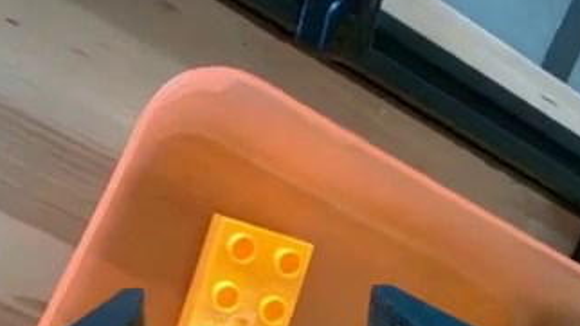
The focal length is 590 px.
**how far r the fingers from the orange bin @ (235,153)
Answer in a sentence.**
Measured at the fingertips, my distance to the orange bin is 10.3 cm.

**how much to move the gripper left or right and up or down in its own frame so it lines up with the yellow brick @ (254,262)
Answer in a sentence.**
The gripper should go 0.4 cm to the right and 2.6 cm down.

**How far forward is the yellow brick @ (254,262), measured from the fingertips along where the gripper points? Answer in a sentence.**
In the gripper's forward direction, the gap from the tips to the yellow brick measures 7.4 cm.

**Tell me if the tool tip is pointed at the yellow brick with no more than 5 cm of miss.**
yes

